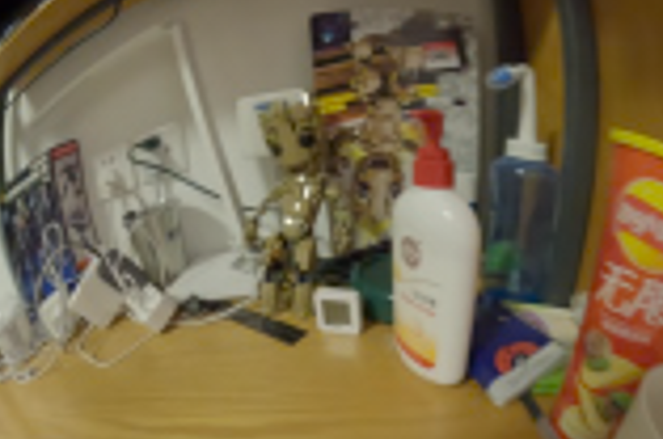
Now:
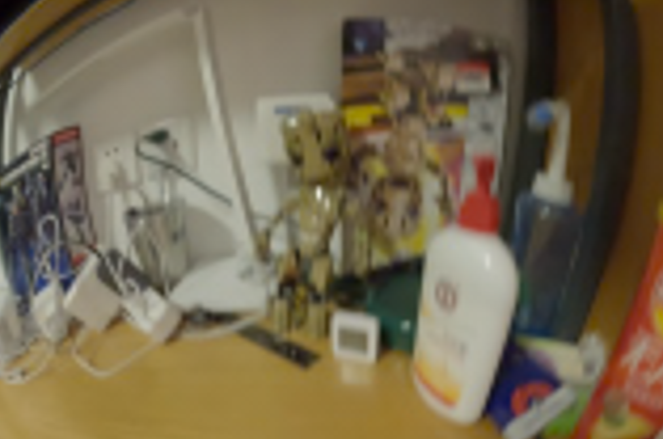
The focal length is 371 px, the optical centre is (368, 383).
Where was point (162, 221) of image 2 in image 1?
[157, 220]
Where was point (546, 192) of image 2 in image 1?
[519, 154]
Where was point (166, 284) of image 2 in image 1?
[163, 278]
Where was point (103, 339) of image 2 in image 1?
[107, 335]
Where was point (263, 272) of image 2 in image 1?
[254, 260]
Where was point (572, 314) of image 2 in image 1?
[560, 275]
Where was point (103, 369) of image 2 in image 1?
[105, 360]
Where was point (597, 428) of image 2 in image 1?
[582, 376]
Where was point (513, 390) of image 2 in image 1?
[496, 349]
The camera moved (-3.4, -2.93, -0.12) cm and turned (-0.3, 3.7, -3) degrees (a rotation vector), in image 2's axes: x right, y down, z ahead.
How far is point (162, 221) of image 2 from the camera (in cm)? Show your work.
In image 1: (157, 220)
Lens distortion: too large to triangulate
Depth by eye ~ 37.4 cm
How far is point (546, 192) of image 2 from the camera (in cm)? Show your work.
In image 1: (519, 154)
Lens distortion: too large to triangulate
Depth by eye ~ 28.6 cm
